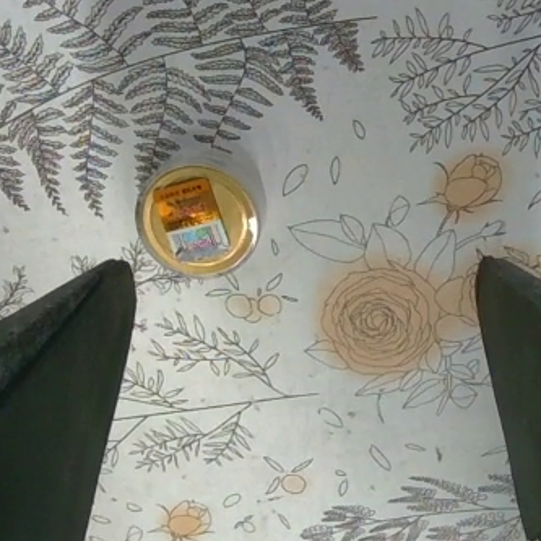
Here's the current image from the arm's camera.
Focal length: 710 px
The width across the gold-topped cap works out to 0.037 metres.
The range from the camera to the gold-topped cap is 0.216 metres.
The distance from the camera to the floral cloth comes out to 0.204 metres.
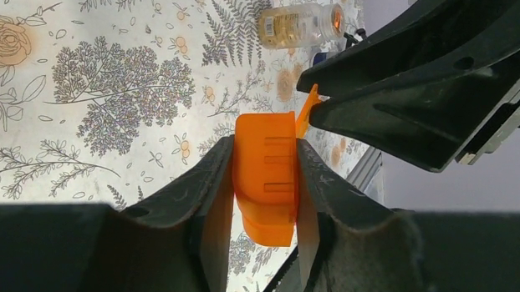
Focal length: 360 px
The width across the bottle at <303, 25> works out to 0.047 metres.
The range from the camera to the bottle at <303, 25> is 0.404 metres.
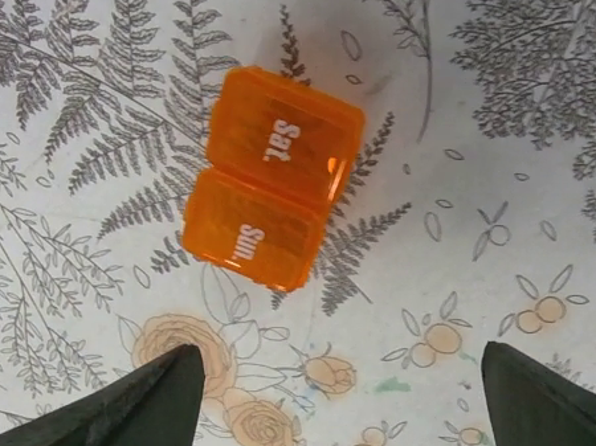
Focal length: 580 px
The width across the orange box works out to 0.038 metres.
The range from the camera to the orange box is 0.154 metres.
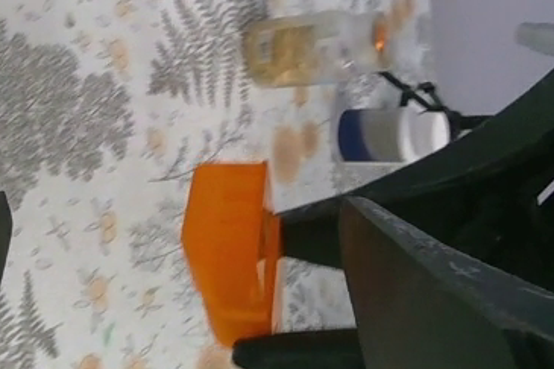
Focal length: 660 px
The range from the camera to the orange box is 0.184 metres.
